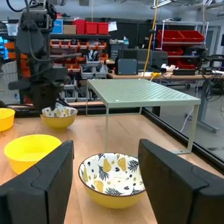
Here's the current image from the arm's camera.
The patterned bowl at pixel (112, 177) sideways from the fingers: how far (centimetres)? 4.0 right
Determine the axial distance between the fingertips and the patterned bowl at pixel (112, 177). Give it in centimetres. 20.9
